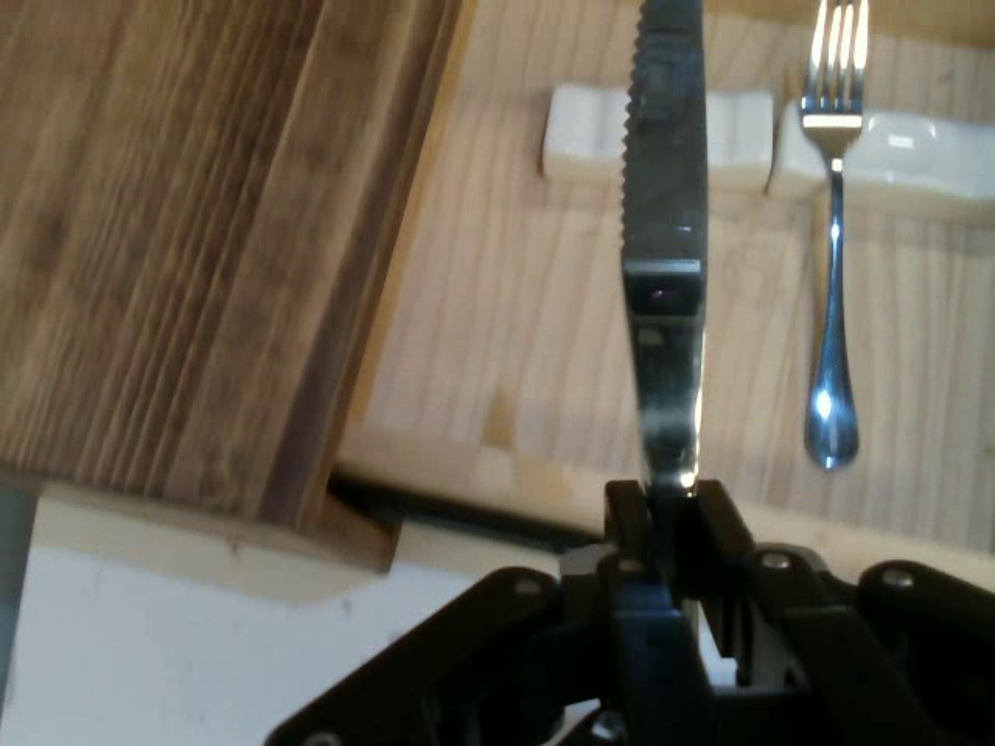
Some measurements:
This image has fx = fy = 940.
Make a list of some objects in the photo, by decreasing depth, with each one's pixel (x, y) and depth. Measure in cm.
- silver fork: [830, 108]; 42.7 cm
- dark brown wooden board: [202, 201]; 34.8 cm

